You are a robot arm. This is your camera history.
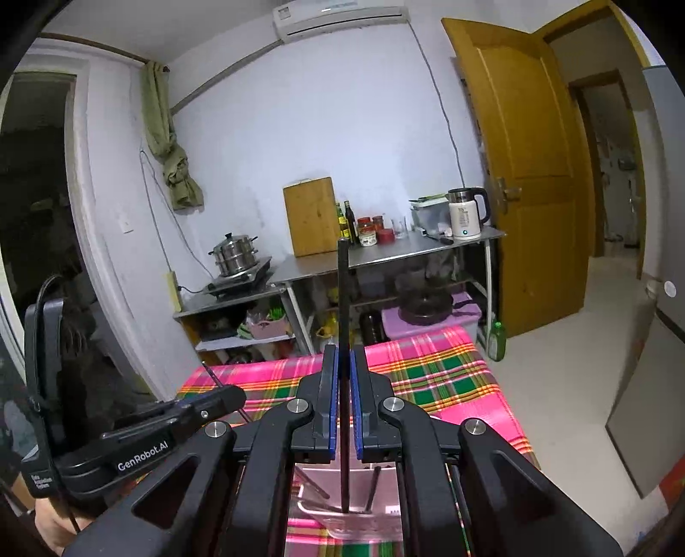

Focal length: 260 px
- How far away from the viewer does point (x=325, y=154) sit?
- about 1.46 m
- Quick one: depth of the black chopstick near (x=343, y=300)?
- about 0.11 m
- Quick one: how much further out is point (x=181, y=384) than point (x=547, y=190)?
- about 0.21 m
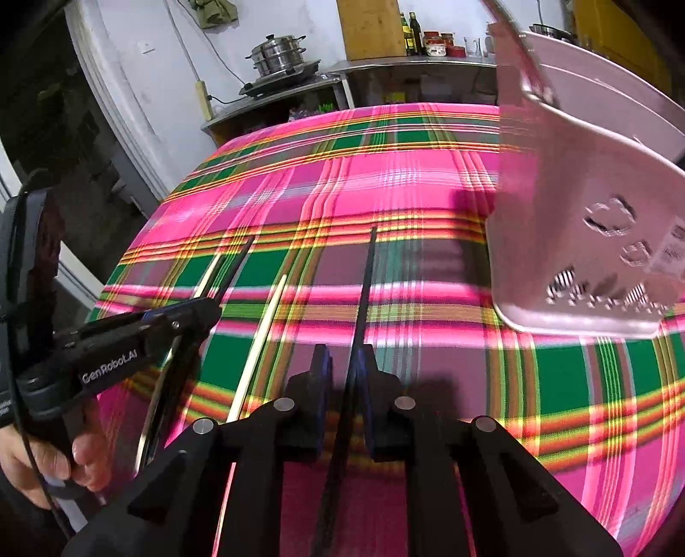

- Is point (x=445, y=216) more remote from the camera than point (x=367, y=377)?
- yes
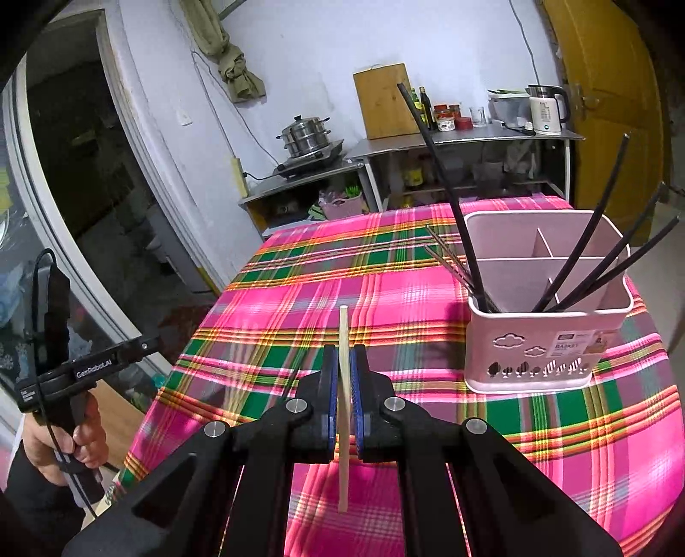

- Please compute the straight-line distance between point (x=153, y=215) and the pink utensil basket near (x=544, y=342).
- about 2.22 m
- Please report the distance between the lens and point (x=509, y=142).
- about 1.07 m
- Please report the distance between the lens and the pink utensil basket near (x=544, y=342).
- about 0.16 m
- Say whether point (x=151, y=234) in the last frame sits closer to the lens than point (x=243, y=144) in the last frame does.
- no
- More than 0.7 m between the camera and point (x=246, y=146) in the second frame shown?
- no
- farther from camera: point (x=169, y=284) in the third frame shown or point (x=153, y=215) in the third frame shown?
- point (x=169, y=284) in the third frame shown
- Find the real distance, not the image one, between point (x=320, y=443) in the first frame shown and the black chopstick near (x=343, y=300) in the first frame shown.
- about 0.06 m
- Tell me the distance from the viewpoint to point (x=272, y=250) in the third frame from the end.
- about 1.69 m
